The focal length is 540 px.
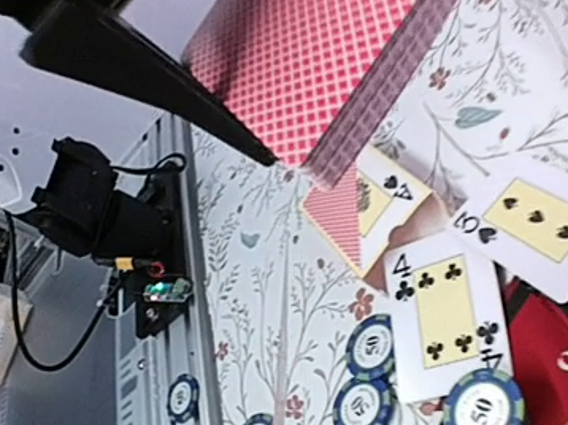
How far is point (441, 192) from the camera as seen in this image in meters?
0.31

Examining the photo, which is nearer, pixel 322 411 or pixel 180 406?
pixel 322 411

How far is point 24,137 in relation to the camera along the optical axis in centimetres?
40.2

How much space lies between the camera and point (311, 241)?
1.240 ft

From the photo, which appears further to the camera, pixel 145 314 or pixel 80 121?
pixel 80 121

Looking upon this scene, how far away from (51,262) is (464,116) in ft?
2.15

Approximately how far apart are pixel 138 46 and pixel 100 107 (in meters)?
0.57

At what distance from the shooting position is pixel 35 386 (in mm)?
633

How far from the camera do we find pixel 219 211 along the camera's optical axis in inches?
18.97

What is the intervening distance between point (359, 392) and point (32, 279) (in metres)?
0.69

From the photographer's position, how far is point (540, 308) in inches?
9.30

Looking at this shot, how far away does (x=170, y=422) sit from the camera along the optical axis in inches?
15.84

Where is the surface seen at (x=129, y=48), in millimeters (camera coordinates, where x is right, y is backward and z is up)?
(-38, -129, 42)

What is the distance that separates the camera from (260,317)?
1.250ft

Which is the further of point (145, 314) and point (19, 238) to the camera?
point (19, 238)

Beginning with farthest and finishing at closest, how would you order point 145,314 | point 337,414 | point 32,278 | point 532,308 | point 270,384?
point 32,278, point 145,314, point 270,384, point 337,414, point 532,308

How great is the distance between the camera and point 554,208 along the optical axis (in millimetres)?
248

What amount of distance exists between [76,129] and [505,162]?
0.55m

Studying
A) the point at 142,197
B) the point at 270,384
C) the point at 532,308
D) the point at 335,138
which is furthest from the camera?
the point at 142,197

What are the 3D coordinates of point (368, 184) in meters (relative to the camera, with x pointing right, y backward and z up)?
(0.052, -0.328, 0.017)

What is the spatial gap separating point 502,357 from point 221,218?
0.29 metres

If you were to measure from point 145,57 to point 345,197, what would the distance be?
0.731 ft

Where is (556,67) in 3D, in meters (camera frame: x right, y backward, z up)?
(0.162, -0.289, 0.089)
